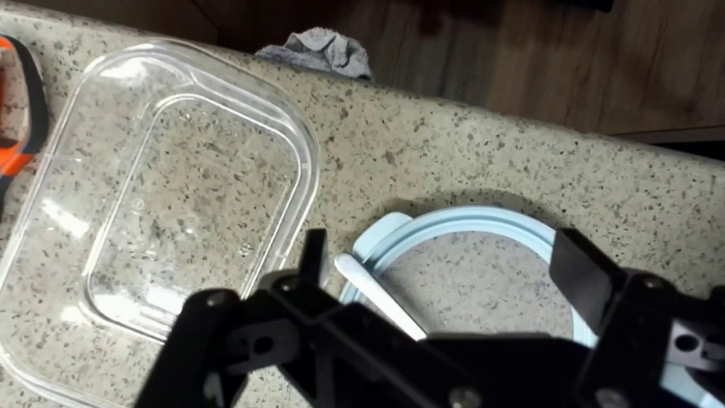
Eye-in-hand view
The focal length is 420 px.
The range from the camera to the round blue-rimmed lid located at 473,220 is 27.1 cm.
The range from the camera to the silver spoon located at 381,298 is 26.9 cm.
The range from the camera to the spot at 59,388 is 27.3 cm.
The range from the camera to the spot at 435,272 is 28.3 cm.
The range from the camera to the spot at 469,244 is 28.2 cm.
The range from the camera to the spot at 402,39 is 108.4 cm.
